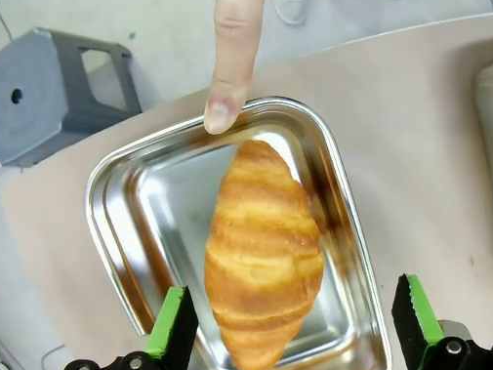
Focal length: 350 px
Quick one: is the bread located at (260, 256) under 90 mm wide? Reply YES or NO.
YES.
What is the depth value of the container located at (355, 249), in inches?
6.8
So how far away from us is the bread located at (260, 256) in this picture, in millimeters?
177
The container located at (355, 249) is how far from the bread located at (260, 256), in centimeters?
4.8
